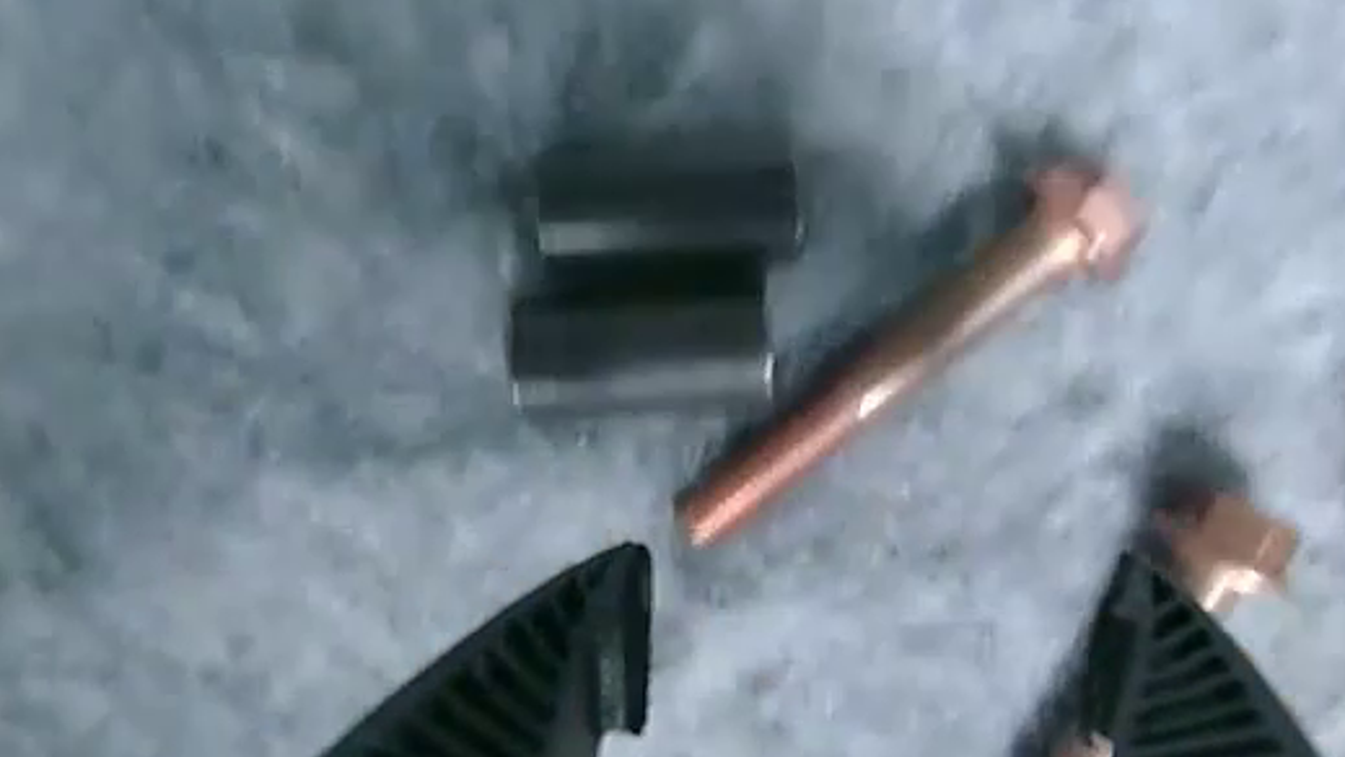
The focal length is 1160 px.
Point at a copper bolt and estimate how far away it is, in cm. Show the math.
Pixel: (1081, 226)
Edge pixels: (743, 525), (1118, 186)
Span in pixels = √((1118 - 743)² + (525 - 186)²) = 506 px
Real span ≈ 6.9 cm
Distance from the camera = focal length × real span / span in pixels = 1160 × 6.9 / 506 = 15.8 cm
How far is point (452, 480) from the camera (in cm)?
16.6
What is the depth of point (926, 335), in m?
0.159
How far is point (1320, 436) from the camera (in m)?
0.167
